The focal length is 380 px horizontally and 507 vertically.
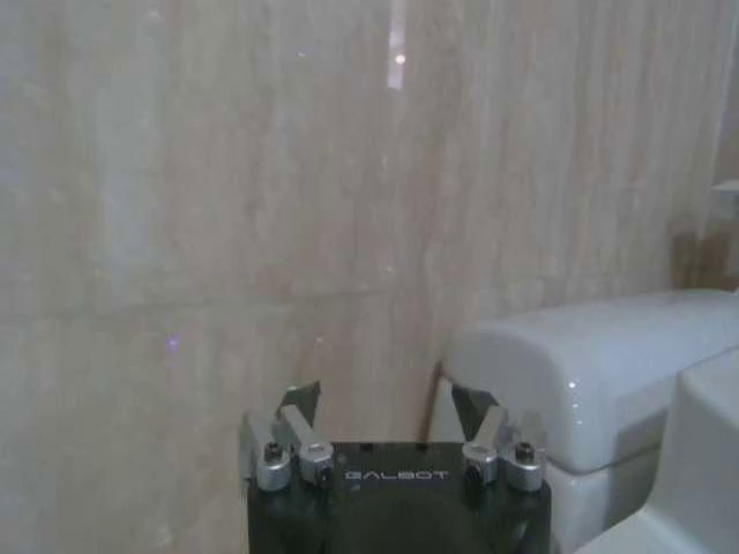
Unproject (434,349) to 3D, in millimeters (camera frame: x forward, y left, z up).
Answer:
(386, -63, -51)

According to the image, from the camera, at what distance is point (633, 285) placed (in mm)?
591

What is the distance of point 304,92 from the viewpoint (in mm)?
286

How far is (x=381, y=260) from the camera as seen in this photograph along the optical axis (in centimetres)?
34.0

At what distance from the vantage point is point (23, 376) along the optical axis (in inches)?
8.74

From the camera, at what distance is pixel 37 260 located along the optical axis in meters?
0.219

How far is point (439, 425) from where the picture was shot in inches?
14.27

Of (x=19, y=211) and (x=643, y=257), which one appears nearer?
(x=19, y=211)

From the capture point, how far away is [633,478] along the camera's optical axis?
34.1 cm

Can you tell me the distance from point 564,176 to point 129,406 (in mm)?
486

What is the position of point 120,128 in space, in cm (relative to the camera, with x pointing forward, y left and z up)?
(23.1, 15.7, 7.2)

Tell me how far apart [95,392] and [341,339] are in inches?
6.92

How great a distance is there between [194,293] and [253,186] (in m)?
0.071

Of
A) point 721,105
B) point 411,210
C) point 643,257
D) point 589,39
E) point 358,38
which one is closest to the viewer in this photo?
point 358,38

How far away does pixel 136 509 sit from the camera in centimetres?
26.0

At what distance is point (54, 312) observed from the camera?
0.740 feet

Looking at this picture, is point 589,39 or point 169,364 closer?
point 169,364

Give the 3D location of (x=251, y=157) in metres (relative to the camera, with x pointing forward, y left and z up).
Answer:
(0.272, 0.089, 0.069)

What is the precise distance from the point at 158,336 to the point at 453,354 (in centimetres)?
24.4

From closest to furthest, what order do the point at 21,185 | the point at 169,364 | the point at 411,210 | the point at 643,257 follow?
1. the point at 21,185
2. the point at 169,364
3. the point at 411,210
4. the point at 643,257

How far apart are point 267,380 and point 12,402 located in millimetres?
151

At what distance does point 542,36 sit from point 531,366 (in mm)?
293

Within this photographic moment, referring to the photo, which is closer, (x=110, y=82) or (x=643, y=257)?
(x=110, y=82)
